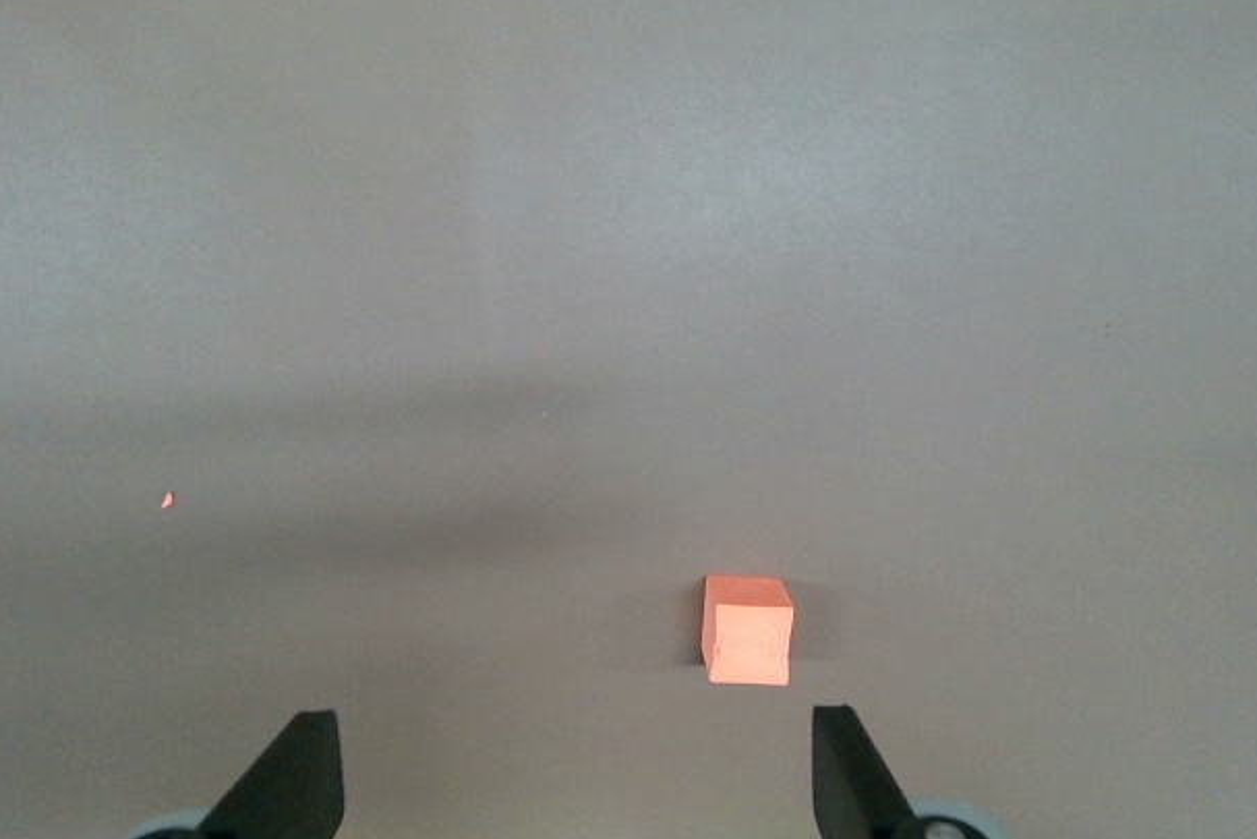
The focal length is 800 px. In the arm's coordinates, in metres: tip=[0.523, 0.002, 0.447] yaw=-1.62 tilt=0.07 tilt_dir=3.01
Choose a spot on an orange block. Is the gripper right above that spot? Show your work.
Orange block: at (746, 610)
Spot straight below the gripper: (614, 392)
Offset right in the picture ≈ 0.095 m
Offset up in the picture ≈ -0.151 m
Picture right, in the arm's axes = (cos(yaw), sin(yaw)) = (cos(-1.62), sin(-1.62)) = (-0.049, -0.999)
Picture up, in the arm's axes = (-sin(yaw), cos(yaw)) = (0.999, -0.049)
Move = offset right * picture right + offset up * picture up = 0.095 * (-0.049, -0.999) + (-0.151) * (0.999, -0.049) = (-0.156, -0.088) m
New position = tip + move = (0.523, 0.002) + (-0.156, -0.088) = (0.367, -0.086) m
Distance to move = sqrt((-0.156)^2 + (-0.088)^2) = 0.179 m
Lined up (within 0.02 m)? 0.179 >= 0.02, so no
